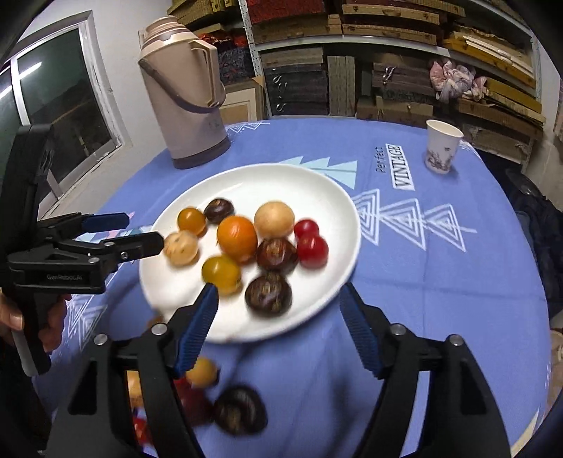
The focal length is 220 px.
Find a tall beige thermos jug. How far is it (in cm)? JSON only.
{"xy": [178, 66], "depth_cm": 30.6}
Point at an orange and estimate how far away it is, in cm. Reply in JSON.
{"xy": [237, 239], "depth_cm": 20.4}
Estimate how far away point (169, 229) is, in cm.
27.4
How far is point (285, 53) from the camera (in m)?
0.963
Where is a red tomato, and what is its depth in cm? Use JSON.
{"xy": [311, 247], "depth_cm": 19.5}
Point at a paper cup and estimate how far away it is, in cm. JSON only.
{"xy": [444, 137], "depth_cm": 25.0}
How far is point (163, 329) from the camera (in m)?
0.070
